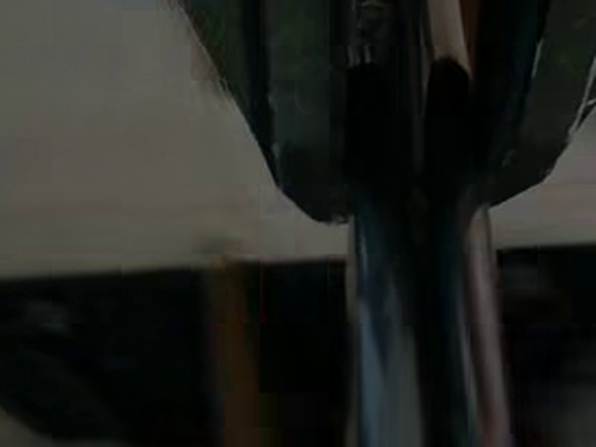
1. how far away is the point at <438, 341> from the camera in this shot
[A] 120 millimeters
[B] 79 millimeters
B
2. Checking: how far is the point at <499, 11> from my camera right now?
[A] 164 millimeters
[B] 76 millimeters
B
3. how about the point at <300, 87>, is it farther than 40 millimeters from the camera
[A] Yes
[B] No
A
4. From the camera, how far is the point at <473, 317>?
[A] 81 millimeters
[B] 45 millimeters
A
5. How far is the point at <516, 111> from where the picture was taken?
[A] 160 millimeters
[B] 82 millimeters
B
